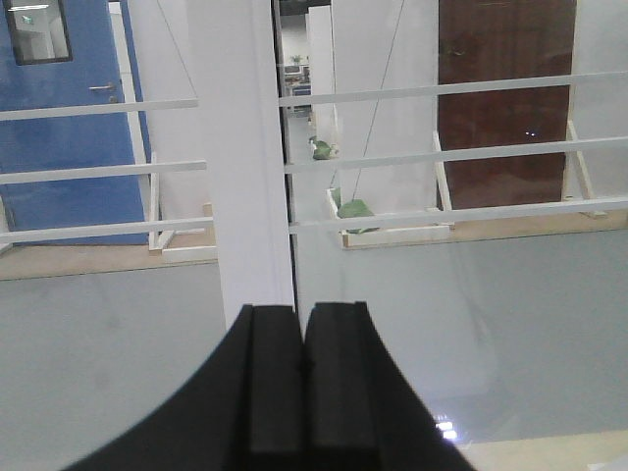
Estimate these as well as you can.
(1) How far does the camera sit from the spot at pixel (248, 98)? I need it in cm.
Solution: It's about 46.8 centimeters away.
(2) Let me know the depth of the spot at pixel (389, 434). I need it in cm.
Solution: 7.3 centimeters or so.
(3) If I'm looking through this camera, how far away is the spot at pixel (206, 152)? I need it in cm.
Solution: Looks like 48.1 centimeters.
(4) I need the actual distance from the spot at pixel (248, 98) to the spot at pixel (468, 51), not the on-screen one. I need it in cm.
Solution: They're about 22.1 centimeters apart.
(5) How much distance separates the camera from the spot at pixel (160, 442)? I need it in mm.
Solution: It's 69 millimeters away.
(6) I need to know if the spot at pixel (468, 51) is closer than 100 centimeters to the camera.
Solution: yes
